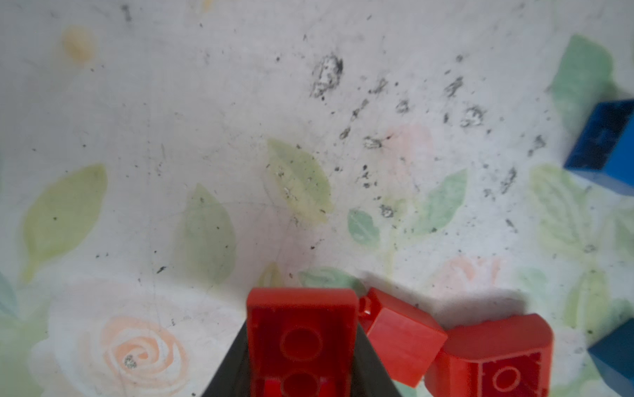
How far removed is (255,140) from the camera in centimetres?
10.2

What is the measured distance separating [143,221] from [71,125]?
0.05 m

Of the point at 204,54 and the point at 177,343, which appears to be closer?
the point at 204,54

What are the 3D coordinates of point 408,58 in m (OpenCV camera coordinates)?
(0.039, -0.056, 0.103)

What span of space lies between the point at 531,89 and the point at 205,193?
15.3cm

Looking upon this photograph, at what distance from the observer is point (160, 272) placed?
10.8 cm

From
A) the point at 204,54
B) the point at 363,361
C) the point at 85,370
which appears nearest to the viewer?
the point at 363,361

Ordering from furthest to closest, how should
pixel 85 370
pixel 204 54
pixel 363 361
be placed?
pixel 85 370 > pixel 204 54 > pixel 363 361

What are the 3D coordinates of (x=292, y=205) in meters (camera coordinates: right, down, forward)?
(-0.012, 0.003, 0.109)

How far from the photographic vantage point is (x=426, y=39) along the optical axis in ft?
0.34

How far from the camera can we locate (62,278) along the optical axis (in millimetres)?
103

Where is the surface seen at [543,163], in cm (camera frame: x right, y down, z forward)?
(10.8, -1.6, 12.1)

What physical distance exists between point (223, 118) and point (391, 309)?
0.357 feet

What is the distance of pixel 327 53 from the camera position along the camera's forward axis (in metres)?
0.10

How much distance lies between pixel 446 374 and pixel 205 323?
119 millimetres

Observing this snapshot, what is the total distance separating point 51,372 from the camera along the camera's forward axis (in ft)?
0.37

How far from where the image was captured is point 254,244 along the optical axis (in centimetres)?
11.1

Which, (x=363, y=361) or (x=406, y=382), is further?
(x=406, y=382)

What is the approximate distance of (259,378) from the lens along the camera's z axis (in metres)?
0.07

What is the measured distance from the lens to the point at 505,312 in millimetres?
136

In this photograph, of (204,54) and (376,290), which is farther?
(376,290)

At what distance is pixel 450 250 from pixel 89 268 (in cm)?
17.4

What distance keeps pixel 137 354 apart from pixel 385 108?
16.5 cm
